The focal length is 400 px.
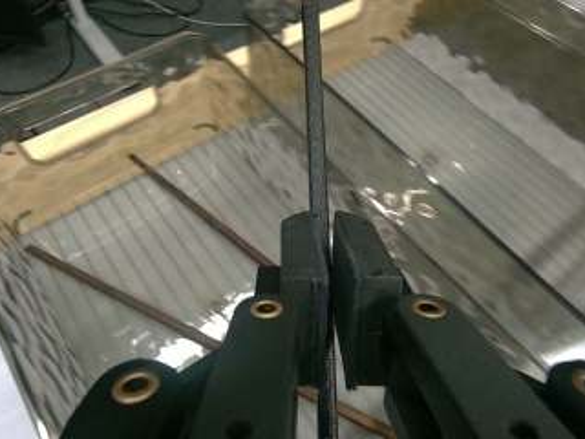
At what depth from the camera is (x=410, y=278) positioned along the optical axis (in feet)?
0.61

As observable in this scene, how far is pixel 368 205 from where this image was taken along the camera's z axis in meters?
0.19

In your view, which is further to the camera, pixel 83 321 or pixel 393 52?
pixel 393 52

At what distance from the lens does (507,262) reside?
0.565 feet

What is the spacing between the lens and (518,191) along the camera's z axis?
28.1cm

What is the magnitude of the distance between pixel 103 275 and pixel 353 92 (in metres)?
0.23

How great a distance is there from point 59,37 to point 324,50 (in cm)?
138.9

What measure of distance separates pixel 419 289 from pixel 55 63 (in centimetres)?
147.5

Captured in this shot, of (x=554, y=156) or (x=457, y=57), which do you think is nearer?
(x=554, y=156)

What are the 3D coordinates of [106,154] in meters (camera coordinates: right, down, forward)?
(-0.121, -0.042, 0.257)

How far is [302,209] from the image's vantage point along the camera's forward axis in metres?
0.25

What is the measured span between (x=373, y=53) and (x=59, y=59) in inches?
51.68

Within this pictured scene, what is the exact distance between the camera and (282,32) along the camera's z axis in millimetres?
281

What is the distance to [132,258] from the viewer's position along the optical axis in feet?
0.78

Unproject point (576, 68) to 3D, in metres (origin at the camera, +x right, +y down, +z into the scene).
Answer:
(0.182, -0.096, 0.254)

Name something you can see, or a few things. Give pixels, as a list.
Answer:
- thin black chopstick [315, 119]

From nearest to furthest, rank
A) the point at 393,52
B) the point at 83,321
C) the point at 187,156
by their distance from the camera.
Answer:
the point at 83,321, the point at 187,156, the point at 393,52

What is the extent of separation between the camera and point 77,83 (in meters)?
0.21
